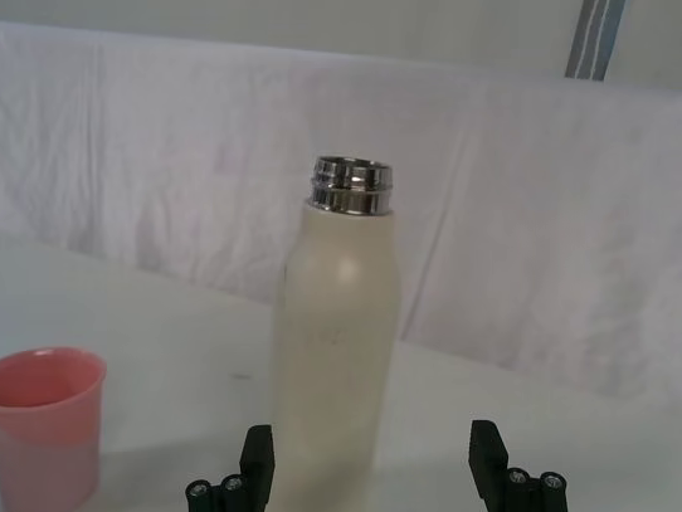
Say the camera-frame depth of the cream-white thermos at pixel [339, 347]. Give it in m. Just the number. 0.235
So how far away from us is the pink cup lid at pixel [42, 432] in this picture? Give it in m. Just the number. 0.264
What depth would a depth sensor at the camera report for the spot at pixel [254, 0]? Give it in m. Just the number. 0.837
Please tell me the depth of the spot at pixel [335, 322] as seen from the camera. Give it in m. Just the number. 0.232
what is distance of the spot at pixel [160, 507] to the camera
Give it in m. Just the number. 0.306
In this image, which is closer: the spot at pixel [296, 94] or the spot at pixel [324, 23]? spot at pixel [296, 94]
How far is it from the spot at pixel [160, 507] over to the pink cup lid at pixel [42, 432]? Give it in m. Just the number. 0.089
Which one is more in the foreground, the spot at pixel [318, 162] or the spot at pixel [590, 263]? spot at pixel [318, 162]
